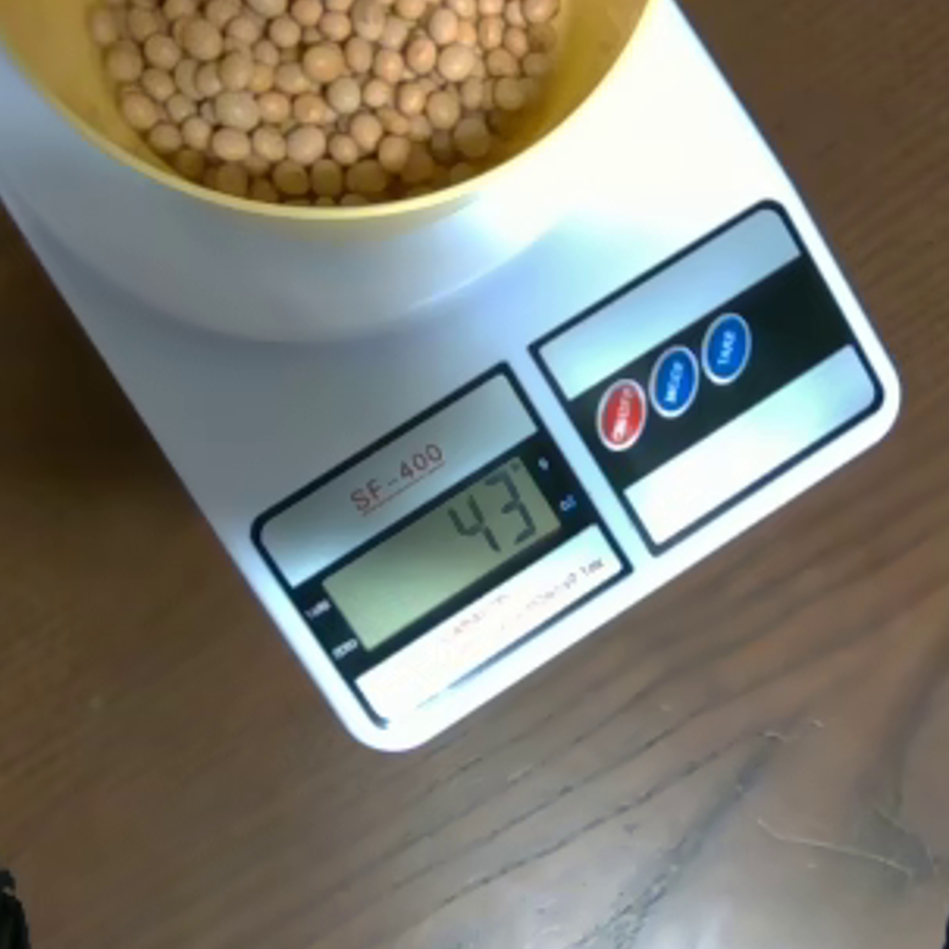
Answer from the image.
### What's the span of the display along its longest direction, in cm?
5.0

### How wide is the display, for grasping purposes, in cm?
1.8

### Depth reading at the scale, in cm?
22.5

